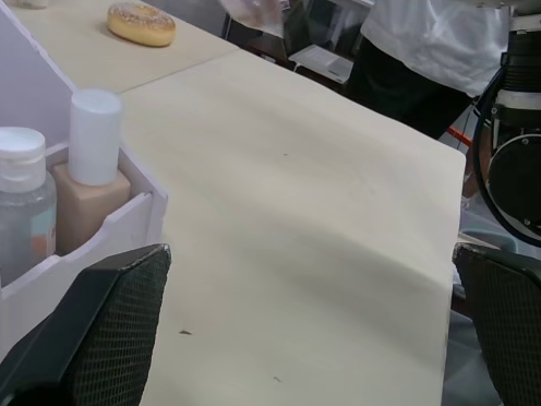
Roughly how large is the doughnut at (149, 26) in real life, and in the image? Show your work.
Physical size ≈ 8.9 cm
Opposite edges: (107, 14), (174, 33)
Size in the image = sqrt((174 - 107)^2 + (33 - 14)^2) = 70 px
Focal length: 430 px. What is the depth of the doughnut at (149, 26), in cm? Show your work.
Depth = focal length * physical size / size in the image = 430 * 8.9 / 70 = 54.7 cm
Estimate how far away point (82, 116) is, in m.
0.200
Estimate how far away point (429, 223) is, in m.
0.449
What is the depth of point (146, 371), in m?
0.084
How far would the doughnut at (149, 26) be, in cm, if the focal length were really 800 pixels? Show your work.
Depth = focal length * physical size / size in the image = 800 * 8.9 / 70 = 101.7 cm
